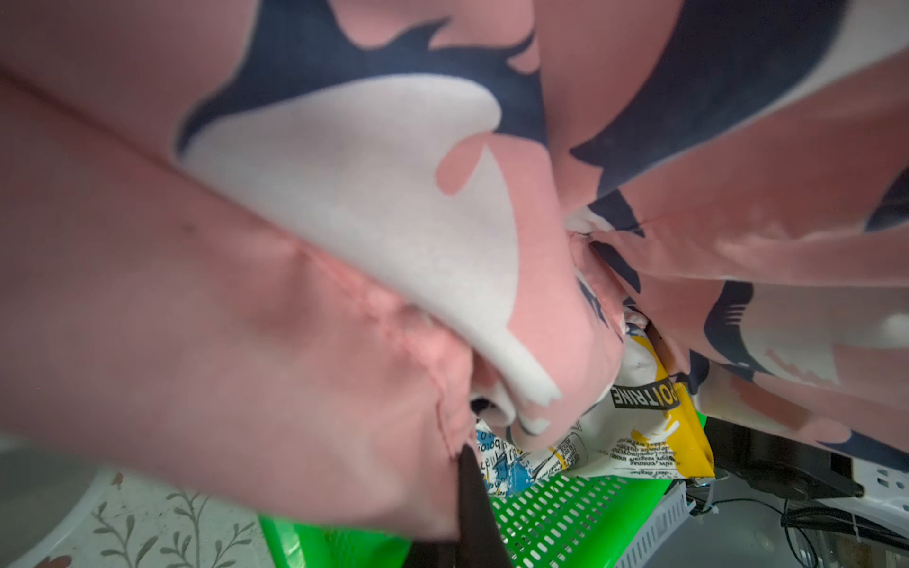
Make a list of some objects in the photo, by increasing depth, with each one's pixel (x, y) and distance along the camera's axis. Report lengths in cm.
1. green plastic basket: [559, 521], 22.4 cm
2. white plastic basket: [672, 510], 41.5 cm

